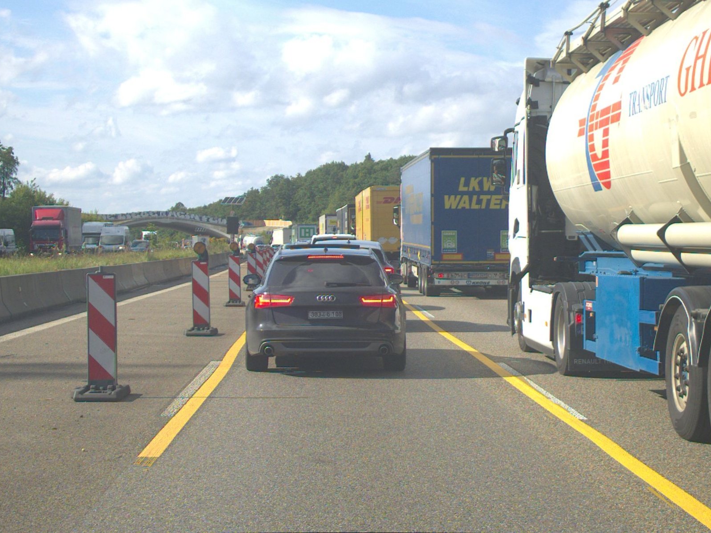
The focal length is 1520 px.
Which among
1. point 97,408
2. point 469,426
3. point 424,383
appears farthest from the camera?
point 424,383

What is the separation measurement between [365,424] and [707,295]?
3.03m

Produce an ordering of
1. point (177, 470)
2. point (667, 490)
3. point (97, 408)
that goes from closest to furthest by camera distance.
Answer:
point (667, 490), point (177, 470), point (97, 408)

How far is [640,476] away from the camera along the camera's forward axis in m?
10.0

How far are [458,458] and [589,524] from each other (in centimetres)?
247

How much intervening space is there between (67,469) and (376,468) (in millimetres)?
2056

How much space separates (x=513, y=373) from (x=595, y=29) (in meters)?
4.01

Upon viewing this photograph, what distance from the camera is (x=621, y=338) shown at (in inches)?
561

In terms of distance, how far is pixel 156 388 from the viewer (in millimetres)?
15639

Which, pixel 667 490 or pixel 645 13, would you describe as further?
pixel 645 13

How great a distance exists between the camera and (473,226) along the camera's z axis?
40.3 metres

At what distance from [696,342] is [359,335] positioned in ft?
18.7

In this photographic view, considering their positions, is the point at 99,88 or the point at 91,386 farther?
the point at 91,386

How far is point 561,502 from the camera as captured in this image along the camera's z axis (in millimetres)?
9040

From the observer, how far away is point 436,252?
42504 millimetres

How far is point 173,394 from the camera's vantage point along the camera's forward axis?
49.2ft

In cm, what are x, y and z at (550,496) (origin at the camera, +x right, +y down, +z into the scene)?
(117, 137, 918)

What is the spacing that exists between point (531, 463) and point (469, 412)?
3128 mm

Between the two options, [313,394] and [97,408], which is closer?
[97,408]

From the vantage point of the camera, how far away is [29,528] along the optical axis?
8018 millimetres

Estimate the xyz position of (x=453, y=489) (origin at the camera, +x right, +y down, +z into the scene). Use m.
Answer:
(0.61, 1.37, 9.44)

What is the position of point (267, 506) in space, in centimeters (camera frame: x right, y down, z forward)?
(-51, 137, 875)

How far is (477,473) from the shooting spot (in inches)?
396
